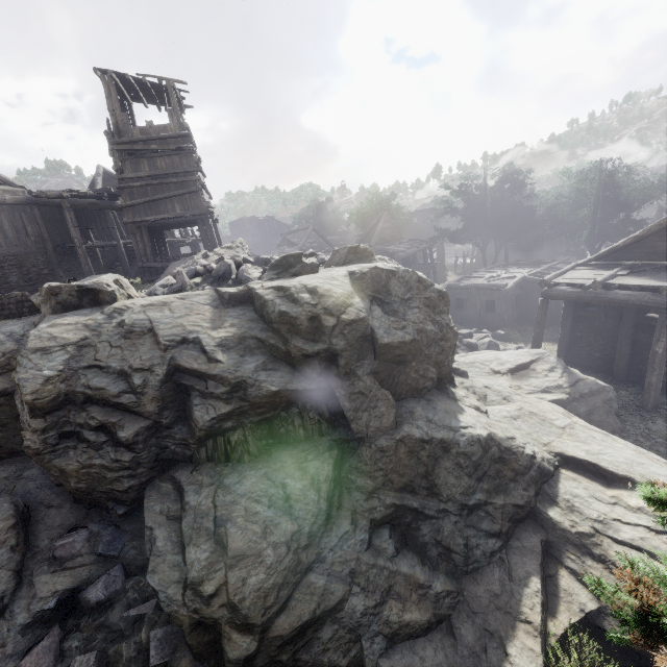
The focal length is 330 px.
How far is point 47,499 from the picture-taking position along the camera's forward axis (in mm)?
7680

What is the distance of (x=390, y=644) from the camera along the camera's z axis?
5.59 meters

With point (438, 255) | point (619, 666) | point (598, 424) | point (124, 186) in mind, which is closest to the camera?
point (619, 666)

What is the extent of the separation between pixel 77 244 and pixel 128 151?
6289 millimetres

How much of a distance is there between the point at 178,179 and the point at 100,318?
10135mm

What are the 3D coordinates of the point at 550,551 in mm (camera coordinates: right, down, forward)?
(4479, 4501, 6875)

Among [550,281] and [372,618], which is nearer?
[372,618]

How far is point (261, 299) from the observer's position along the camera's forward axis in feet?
25.6

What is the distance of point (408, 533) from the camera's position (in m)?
7.04

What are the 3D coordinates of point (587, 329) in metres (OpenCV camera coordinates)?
(12.22, -0.18, 16.06)

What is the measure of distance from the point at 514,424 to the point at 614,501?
2957mm

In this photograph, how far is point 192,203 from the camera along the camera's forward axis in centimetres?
1584

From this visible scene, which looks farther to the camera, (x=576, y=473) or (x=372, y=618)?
(x=576, y=473)

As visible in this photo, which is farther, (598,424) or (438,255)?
(438,255)

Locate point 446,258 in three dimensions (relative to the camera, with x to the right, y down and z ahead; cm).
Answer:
(2670, -1760, 7875)

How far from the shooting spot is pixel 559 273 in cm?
1561

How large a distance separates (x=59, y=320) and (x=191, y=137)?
11376 millimetres

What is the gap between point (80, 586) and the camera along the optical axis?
21.4ft

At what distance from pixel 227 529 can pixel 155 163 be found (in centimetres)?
1593

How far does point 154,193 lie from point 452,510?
17.0 m

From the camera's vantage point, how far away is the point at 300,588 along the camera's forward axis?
18.2 feet

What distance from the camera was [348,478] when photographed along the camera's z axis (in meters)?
7.16

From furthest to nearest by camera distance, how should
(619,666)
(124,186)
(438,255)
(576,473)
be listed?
(438,255) > (124,186) > (576,473) > (619,666)
